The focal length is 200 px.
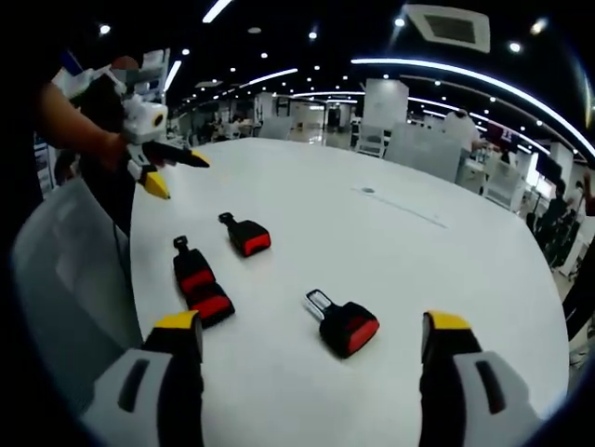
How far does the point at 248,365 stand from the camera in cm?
15.1

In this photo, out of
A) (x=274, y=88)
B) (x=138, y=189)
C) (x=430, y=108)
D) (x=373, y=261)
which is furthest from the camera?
(x=274, y=88)

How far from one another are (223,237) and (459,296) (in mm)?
408

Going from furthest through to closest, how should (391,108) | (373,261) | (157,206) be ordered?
1. (391,108)
2. (157,206)
3. (373,261)

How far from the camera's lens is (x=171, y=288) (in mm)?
220

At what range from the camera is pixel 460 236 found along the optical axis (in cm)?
36.8

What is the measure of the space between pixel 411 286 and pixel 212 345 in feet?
0.88

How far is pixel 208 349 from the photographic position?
15.9 cm

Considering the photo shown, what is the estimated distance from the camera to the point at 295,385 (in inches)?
5.44

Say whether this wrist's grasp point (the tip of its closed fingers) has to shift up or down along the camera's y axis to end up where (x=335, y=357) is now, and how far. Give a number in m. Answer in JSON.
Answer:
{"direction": "down", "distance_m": 0.066}

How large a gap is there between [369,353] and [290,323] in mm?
92

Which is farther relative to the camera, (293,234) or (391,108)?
(391,108)

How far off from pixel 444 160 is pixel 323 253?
0.98 metres

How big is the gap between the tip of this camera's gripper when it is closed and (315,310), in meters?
0.09

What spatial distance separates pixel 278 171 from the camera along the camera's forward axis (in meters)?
0.69

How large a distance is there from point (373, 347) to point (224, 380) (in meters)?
0.15

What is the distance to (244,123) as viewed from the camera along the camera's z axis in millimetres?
4764

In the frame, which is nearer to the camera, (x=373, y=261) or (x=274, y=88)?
(x=373, y=261)

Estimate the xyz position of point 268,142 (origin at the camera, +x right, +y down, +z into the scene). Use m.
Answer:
(-0.276, -0.654, 1.383)

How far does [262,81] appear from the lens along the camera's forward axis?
4994 mm

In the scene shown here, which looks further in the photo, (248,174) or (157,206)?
(248,174)

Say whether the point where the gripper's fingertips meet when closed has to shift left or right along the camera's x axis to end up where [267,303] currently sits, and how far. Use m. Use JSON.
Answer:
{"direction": "left", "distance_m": 0.048}

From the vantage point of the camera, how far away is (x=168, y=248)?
0.956ft

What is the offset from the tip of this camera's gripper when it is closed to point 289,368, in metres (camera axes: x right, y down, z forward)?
(-0.018, 0.072, 0.028)

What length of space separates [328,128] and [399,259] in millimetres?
6053

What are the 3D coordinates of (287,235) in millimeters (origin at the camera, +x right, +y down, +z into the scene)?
(-29, 11, 346)

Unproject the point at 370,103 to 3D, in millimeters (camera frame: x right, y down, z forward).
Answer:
(1636, -3087, 3955)
